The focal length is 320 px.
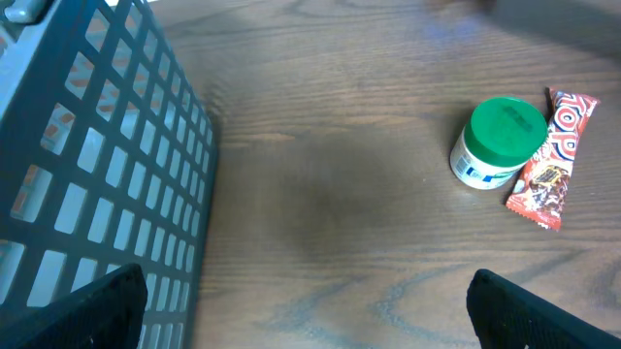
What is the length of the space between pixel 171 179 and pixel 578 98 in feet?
1.50

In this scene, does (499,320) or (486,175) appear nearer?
(499,320)

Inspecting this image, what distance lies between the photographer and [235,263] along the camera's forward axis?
35.8 centimetres

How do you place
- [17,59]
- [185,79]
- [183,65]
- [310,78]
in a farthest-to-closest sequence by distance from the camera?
[183,65] > [310,78] > [185,79] > [17,59]

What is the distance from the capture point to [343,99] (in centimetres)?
43.0

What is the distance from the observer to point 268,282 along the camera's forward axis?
1.131 ft

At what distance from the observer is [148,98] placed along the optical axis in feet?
0.80

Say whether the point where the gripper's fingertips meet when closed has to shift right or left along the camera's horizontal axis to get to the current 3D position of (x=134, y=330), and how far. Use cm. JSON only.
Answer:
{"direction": "left", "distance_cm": 4.5}

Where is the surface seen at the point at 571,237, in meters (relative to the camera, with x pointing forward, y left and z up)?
(0.322, -0.267, -0.065)

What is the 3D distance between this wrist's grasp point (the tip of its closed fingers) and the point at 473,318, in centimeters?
4.5

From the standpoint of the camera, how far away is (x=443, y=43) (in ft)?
1.46

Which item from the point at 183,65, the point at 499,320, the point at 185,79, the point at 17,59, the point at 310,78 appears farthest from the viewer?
the point at 183,65

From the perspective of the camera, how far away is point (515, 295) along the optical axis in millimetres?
73

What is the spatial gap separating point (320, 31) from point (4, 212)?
1.482 feet

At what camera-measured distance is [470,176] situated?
33.8 centimetres

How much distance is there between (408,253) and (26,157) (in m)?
0.32

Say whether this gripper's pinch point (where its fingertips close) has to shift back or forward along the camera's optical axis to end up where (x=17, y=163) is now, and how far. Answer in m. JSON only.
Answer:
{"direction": "forward", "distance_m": 0.043}

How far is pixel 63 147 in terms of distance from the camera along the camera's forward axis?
0.537ft

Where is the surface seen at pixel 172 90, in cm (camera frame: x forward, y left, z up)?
(28.4, 12.8, 7.7)

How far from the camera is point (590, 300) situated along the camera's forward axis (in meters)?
0.30

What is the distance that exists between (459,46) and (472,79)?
6.0cm

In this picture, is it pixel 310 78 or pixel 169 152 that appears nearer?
pixel 169 152

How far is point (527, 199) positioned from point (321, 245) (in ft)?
0.75

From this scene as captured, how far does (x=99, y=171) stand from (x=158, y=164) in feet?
0.22

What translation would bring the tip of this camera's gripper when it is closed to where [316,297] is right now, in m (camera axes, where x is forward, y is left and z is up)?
(0.237, -0.005, -0.095)

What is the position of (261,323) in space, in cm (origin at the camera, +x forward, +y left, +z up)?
(32.8, 5.4, -15.5)
